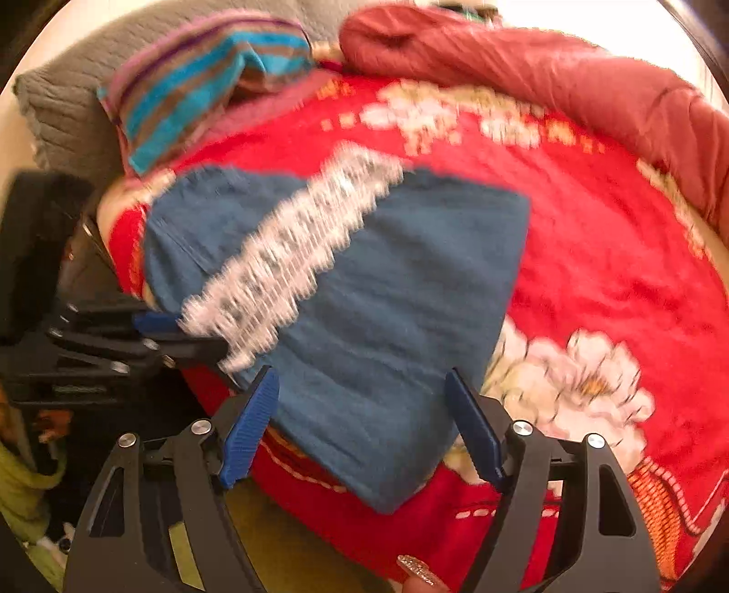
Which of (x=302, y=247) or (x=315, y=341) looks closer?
(x=315, y=341)

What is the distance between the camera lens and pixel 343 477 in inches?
3.94

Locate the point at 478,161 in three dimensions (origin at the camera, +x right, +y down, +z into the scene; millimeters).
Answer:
(135, -162, 280)

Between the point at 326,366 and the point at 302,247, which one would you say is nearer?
the point at 326,366

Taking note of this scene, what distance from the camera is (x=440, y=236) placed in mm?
170

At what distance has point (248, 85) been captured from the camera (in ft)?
1.573

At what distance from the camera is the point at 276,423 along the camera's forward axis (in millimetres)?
121

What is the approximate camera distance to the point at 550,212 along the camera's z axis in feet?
0.712

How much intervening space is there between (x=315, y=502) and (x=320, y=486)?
12 mm

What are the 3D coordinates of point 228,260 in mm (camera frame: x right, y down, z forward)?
(-104, -30, 196)

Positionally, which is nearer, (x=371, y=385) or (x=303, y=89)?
(x=371, y=385)

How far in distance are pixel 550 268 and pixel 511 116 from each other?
1.296 ft

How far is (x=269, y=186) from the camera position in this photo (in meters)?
0.254

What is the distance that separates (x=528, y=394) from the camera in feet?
0.385

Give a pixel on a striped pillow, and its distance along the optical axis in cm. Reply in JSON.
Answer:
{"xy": [205, 82], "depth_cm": 39.6}

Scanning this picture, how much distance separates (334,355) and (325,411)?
3.0 centimetres

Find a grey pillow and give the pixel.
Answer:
(59,105)

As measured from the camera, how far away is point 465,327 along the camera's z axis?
137mm

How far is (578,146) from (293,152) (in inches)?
18.10
